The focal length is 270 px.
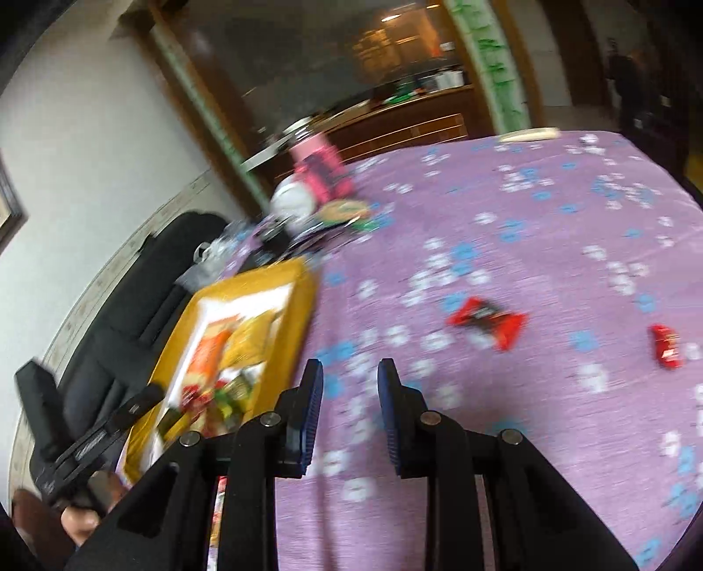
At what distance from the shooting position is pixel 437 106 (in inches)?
34.01

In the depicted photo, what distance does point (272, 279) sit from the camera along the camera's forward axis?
13.89 inches

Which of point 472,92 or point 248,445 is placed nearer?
point 248,445

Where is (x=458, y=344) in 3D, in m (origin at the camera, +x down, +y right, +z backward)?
(0.040, 0.088, -0.207)

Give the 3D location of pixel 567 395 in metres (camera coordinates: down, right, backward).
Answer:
(0.069, 0.151, -0.134)

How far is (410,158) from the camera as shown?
515 millimetres

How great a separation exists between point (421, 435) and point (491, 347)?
0.149m

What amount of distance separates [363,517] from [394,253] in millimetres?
279

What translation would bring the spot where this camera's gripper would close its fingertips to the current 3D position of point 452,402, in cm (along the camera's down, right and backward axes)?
(4.1, 7.3, -4.7)

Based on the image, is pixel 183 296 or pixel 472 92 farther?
pixel 183 296

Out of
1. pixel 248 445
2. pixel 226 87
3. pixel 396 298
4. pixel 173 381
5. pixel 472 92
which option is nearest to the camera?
pixel 248 445

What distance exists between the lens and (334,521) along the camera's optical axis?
139 millimetres

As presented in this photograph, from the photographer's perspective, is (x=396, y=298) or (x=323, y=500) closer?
(x=323, y=500)

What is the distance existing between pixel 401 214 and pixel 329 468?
0.338 meters

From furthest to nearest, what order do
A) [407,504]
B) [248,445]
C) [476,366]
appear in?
[476,366]
[407,504]
[248,445]

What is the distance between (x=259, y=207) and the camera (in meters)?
1.693

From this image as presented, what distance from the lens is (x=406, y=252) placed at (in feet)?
1.039

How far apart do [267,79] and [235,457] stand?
5.393 feet

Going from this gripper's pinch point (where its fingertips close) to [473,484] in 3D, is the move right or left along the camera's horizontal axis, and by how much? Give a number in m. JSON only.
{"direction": "right", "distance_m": 0.029}

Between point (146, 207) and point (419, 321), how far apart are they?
5.471 ft

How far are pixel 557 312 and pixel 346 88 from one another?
138.6cm

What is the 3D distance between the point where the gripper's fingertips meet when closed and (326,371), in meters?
0.119

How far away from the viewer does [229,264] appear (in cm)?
51.8

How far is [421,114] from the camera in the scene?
907mm

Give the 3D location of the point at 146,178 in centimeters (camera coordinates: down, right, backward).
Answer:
(-71.0, -123.3, -116.9)

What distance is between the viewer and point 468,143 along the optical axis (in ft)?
1.534

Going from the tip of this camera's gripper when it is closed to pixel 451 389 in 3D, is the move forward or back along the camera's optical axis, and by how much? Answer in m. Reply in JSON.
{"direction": "forward", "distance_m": 0.055}
